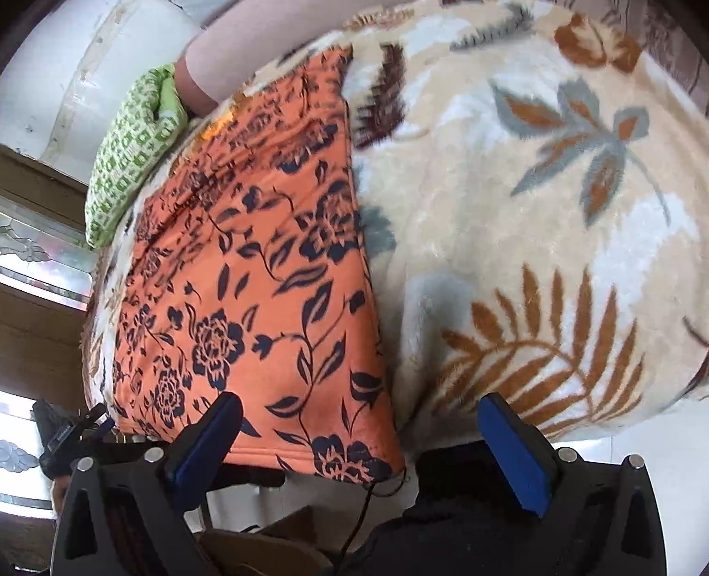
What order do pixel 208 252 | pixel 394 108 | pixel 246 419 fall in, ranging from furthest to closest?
pixel 208 252
pixel 394 108
pixel 246 419

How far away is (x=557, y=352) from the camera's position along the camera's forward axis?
4.80 inches

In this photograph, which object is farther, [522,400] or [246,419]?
[246,419]

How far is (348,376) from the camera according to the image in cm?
15.8

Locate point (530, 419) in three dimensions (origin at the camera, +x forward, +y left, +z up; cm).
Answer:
(12.5, -9.9, -7.2)

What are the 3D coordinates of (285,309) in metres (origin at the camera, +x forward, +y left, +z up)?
(0.201, 0.049, -0.015)

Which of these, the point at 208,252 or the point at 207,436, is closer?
the point at 207,436

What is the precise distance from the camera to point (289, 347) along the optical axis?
0.19 meters

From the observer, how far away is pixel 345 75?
0.994 ft

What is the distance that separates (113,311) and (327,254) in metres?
0.58

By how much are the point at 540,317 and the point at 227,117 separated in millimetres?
560

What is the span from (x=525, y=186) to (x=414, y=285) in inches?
3.82

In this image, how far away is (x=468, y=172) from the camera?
0.517ft

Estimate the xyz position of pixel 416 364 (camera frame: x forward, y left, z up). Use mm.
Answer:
(152, -34, -42)

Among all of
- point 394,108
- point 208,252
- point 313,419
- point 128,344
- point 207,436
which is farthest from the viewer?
point 128,344

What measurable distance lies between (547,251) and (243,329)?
0.22m

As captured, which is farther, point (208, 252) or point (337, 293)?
point (208, 252)

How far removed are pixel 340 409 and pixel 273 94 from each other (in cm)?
44.9

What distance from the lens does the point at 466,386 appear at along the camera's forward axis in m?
0.14

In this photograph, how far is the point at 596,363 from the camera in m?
0.11

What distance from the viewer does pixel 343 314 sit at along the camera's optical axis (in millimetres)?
173

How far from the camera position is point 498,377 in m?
0.13
